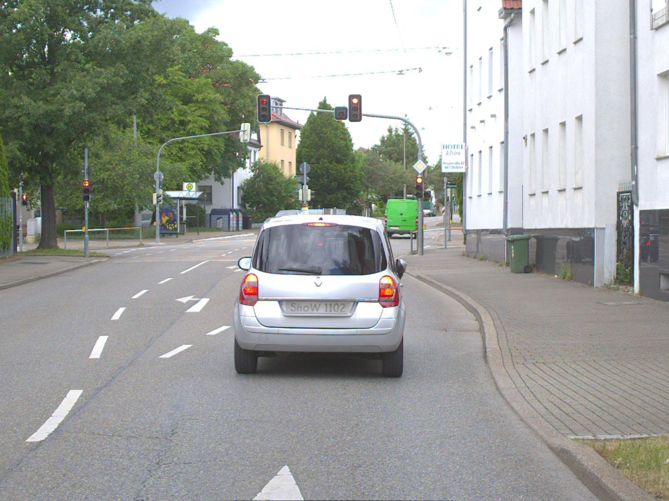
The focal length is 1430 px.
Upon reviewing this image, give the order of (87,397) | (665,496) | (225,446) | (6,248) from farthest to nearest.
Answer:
(6,248)
(87,397)
(225,446)
(665,496)

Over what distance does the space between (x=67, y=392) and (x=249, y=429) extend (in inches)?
111

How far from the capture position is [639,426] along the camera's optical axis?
34.9ft

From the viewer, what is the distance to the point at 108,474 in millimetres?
8568

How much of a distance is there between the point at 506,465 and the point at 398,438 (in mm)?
1244

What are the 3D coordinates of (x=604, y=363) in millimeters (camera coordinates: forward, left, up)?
(15069, -2837, -1178)

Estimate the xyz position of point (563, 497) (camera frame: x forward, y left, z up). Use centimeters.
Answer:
(813, -130, -139)

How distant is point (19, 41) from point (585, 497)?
49341 millimetres

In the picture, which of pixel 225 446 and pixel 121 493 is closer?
pixel 121 493

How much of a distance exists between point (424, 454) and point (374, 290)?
12.3 feet

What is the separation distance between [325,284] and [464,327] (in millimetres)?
7703

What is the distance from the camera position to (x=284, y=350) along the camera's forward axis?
13.2 m

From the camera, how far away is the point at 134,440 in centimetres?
990

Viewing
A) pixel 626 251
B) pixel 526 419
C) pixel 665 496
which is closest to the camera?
pixel 665 496

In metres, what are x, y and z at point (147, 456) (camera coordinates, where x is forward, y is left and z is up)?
(9.22, 1.20, -1.32)

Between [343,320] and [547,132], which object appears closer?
[343,320]

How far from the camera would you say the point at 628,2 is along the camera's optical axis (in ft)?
91.9

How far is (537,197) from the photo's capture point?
36586 mm

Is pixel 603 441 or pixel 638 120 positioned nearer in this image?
pixel 603 441

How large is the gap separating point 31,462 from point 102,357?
7.10m

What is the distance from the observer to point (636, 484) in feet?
26.3

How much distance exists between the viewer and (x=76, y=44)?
5714 centimetres

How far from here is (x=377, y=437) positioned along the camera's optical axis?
10.2 metres
